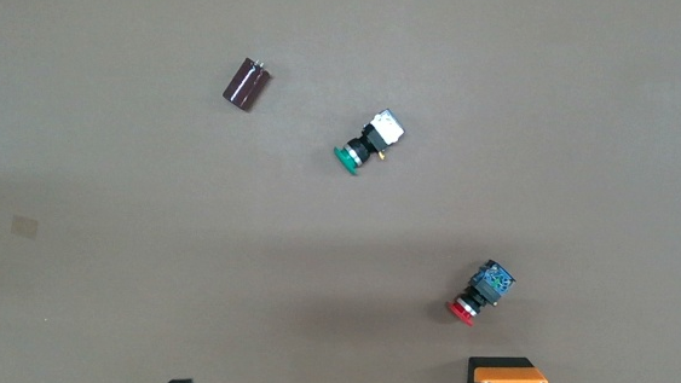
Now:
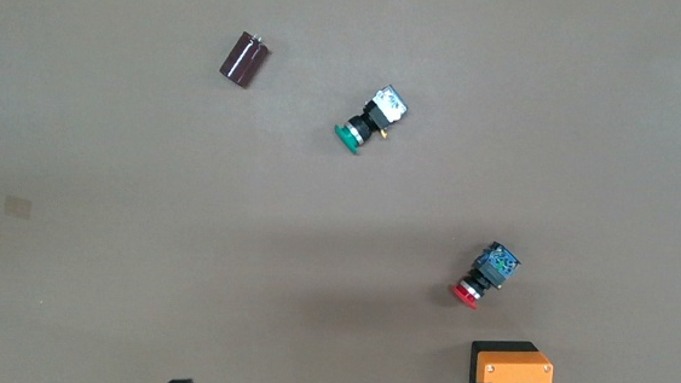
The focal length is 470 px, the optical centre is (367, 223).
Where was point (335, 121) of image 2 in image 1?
[334, 143]
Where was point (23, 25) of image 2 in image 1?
[34, 52]
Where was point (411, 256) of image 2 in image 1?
[409, 274]
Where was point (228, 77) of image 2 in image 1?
[230, 101]
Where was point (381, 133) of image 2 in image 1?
[379, 155]
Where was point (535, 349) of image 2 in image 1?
[531, 365]
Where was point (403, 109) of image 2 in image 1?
[400, 131]
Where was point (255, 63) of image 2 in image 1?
[257, 88]
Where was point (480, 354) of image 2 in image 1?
[477, 370]
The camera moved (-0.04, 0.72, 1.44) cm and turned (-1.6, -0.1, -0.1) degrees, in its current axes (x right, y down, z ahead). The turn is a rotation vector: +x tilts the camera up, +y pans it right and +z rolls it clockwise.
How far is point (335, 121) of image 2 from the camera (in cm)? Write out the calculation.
Same point in image 1: (334, 143)
Lens distortion: small
Corrected for the turn = (334, 143) rotated by (1.6, 0.1, 0.1) degrees = (335, 129)
Shift in y = 129 − 121 = 8 px, too small to triangulate
Depth ≈ 52.9 cm
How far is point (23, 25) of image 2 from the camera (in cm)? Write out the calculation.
Same point in image 1: (34, 52)
Lens distortion: small
Corrected for the turn = (34, 52) rotated by (1.6, 0.1, 0.1) degrees = (32, 37)
Shift in y = 37 − 25 = 12 px
Pixels from centre = 37 − 223 = -186 px
Depth = (focal length × move down − pixels from centre × move ahead) ÷ shift = (470 × 0.72 − (-186) × 1.44) ÷ 12 = (338.4 − (-267.84)) ÷ 12 = 606.24 ÷ 12 = 50.5 cm
